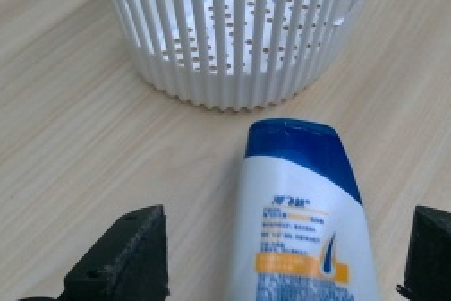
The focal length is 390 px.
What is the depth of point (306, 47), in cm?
18.1
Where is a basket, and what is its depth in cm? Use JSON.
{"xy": [233, 45], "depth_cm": 16.8}
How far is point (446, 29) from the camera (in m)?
0.250
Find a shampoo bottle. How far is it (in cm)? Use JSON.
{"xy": [305, 287], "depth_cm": 13.7}
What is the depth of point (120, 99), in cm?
21.2
